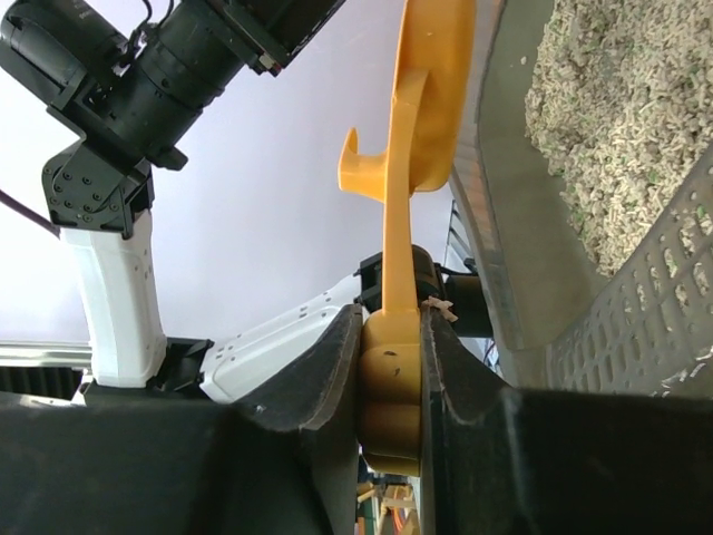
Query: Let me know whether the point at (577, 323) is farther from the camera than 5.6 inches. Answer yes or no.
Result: Yes.
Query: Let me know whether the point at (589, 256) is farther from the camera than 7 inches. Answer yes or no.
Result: Yes.
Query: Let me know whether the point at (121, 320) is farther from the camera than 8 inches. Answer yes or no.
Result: Yes.
